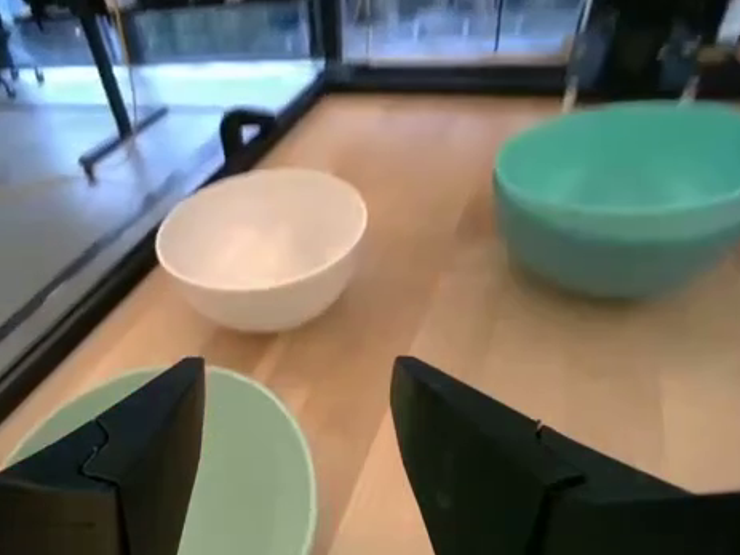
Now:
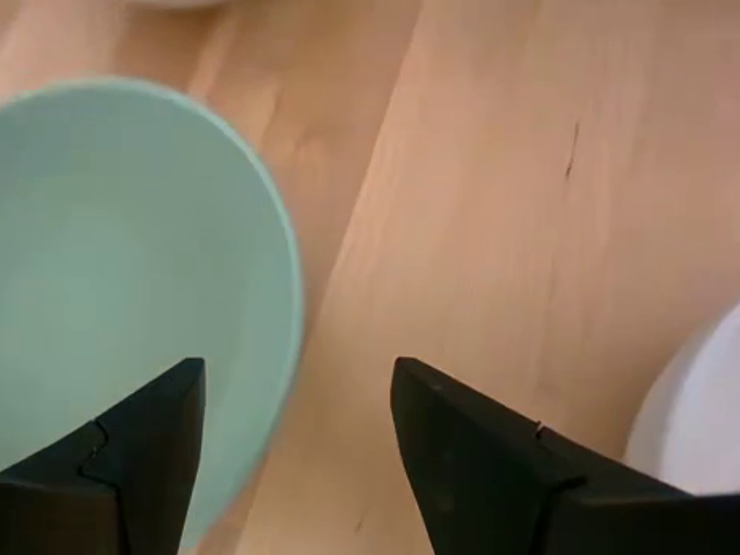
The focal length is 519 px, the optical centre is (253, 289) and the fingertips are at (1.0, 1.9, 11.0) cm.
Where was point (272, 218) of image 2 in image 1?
[298, 453]
